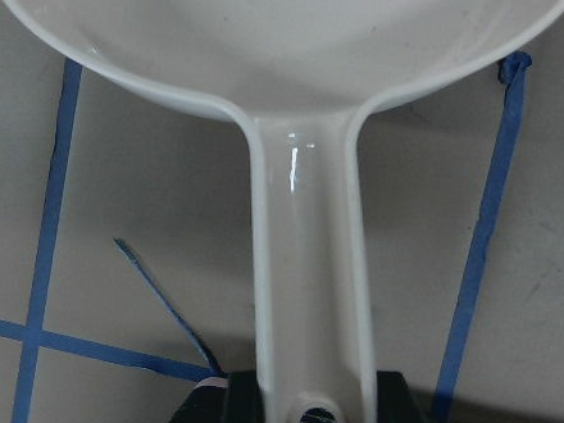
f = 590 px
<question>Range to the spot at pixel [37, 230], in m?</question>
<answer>0.341 metres</answer>
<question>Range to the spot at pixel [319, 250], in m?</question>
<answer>0.161 metres</answer>
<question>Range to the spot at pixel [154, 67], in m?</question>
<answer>0.214 metres</answer>
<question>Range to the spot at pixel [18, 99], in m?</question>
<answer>0.332 metres</answer>
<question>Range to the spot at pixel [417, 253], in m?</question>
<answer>0.328 metres</answer>
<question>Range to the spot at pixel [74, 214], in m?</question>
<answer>0.338 metres</answer>
